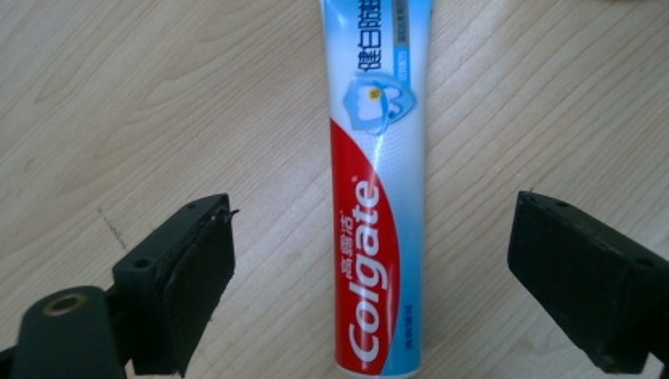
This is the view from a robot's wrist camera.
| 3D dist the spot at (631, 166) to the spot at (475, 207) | 2.7 in |
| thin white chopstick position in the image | not in this picture |
